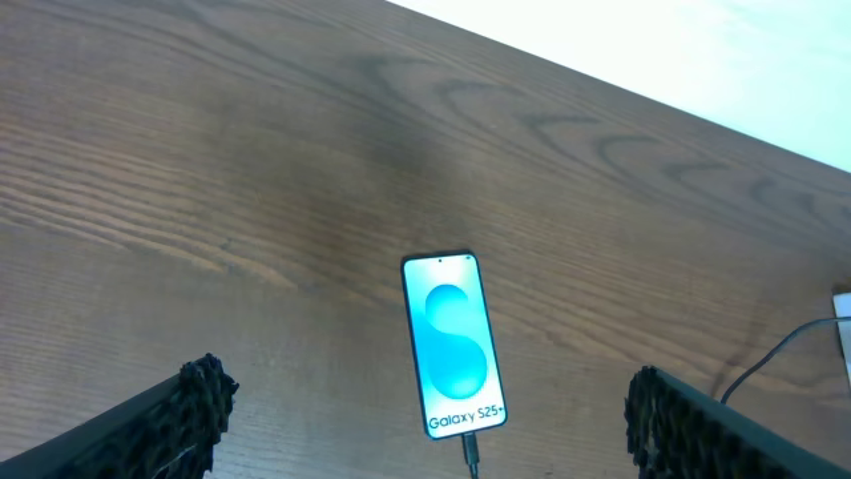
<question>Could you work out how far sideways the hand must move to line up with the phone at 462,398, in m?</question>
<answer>Maybe 0.029 metres right.</answer>
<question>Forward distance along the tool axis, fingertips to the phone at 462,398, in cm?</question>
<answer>20.6 centimetres from the fingertips.</answer>
